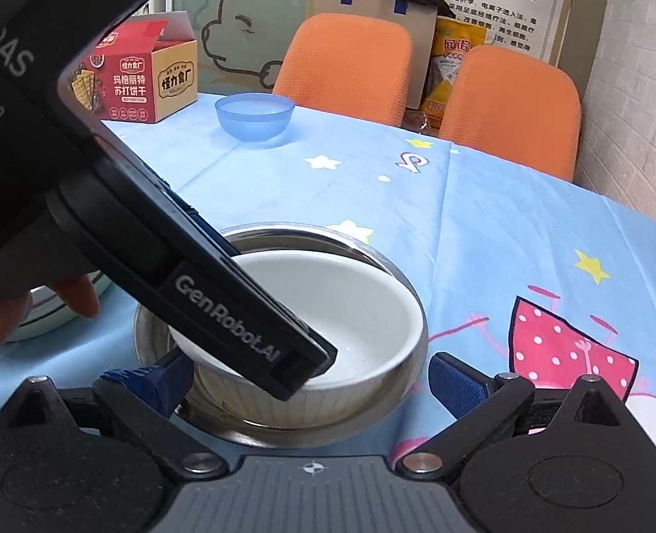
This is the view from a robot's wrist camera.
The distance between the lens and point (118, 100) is 18.3 inches.
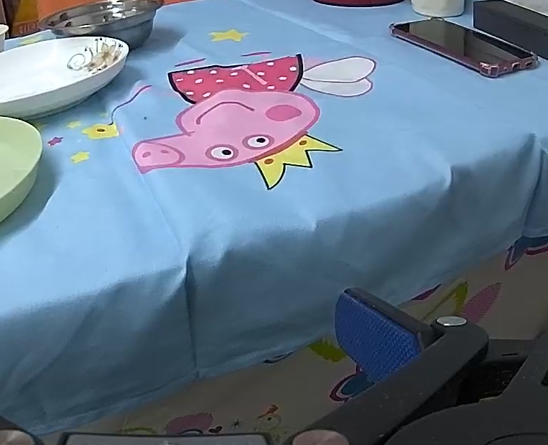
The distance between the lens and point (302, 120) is 15.1 inches.
